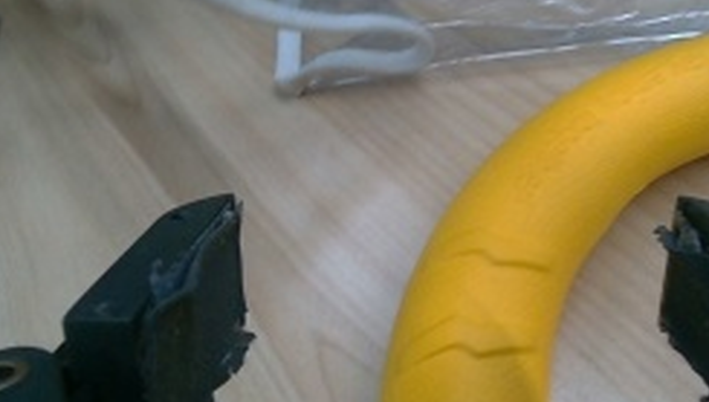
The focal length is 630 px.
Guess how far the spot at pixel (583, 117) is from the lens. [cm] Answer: Maybe 17.9 centimetres.
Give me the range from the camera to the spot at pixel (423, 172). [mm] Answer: 227 millimetres from the camera.
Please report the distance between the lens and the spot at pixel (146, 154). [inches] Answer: Estimated at 9.9 inches.
